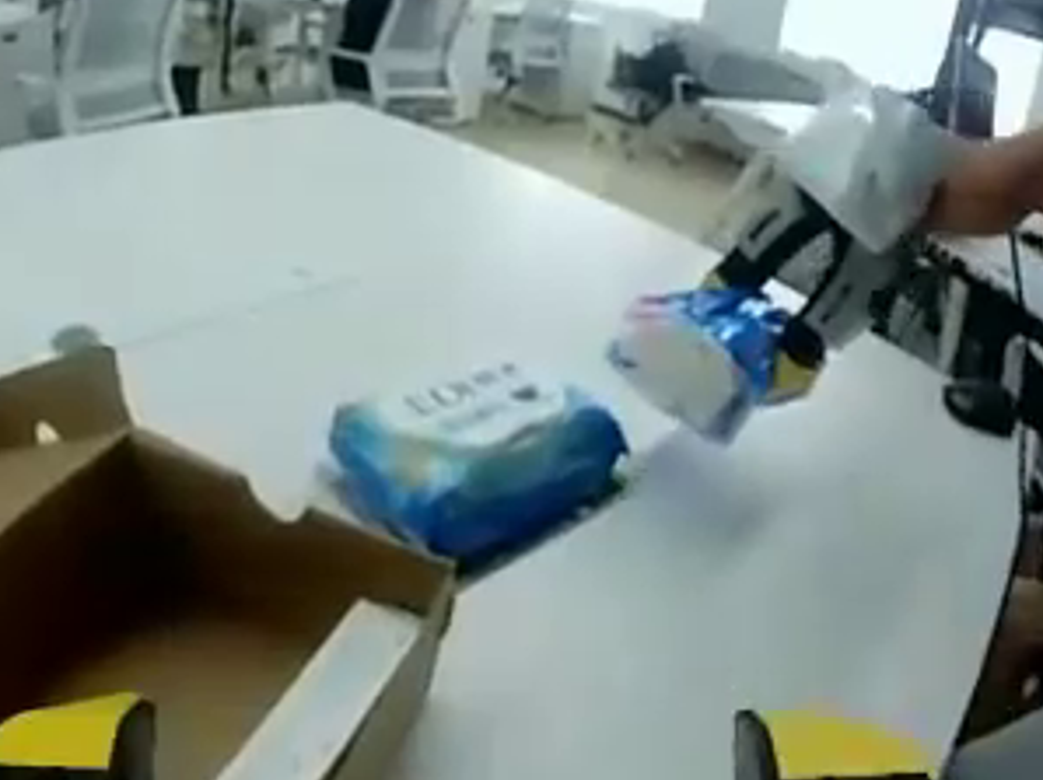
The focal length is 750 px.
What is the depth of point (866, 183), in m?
0.29
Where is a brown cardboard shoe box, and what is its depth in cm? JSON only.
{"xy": [26, 550], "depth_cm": 25.4}
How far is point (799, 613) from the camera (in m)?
0.37
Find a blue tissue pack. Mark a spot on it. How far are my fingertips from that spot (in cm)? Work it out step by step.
Where the fingertips would meet: at (412, 688), depth ≈ 12.4 cm
Blue tissue pack: at (477, 463), depth ≈ 35.6 cm
Ahead = object depth - fingertip depth = 35.6 - 12.4 = 23.2 cm
Right of the fingertips ≈ 2.7 cm
Down from the fingertips ≈ -2.1 cm
Distance = √(ahead² + right² + down²) = √(23.2² + 2.7² + (-2.1)²) = 23.5 cm
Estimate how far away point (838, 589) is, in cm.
38.9
